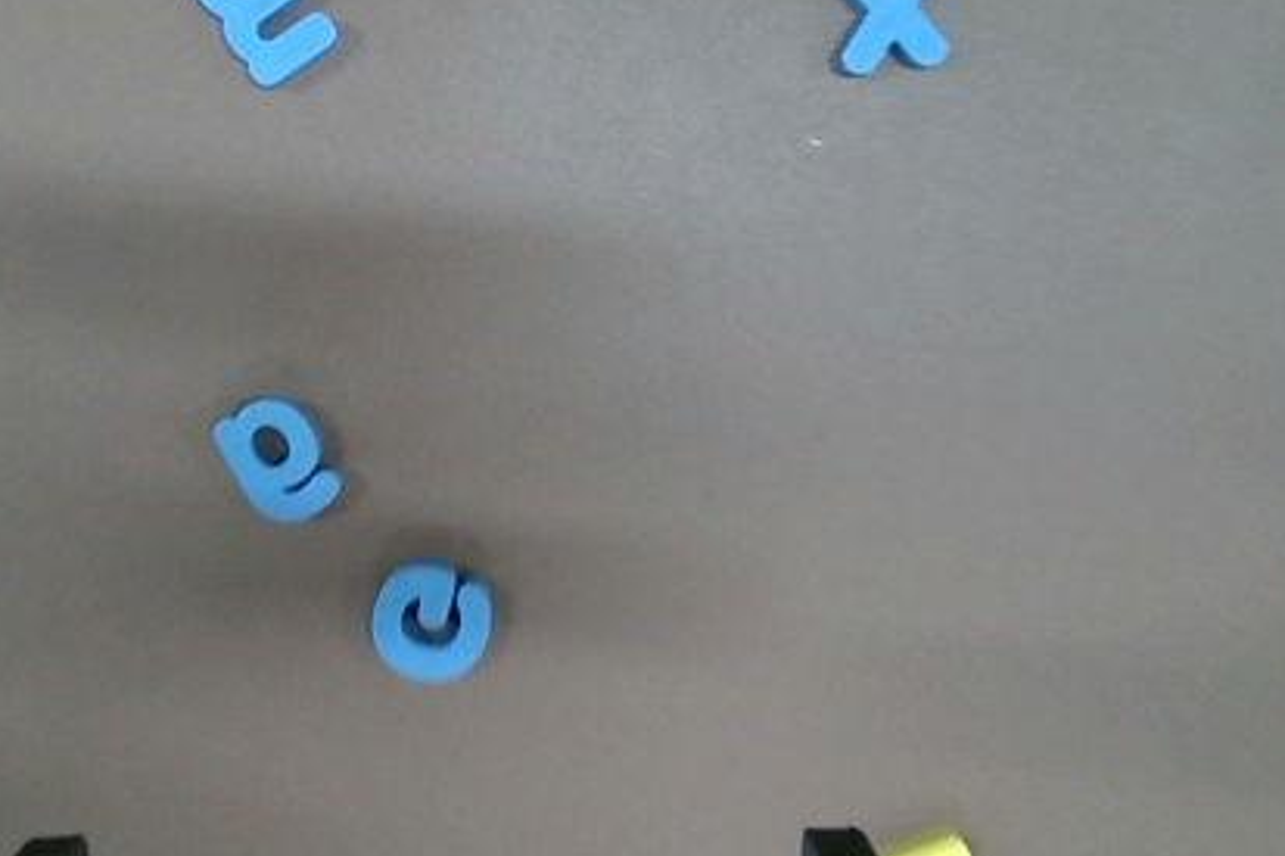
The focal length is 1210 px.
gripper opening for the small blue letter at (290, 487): 2.4cm
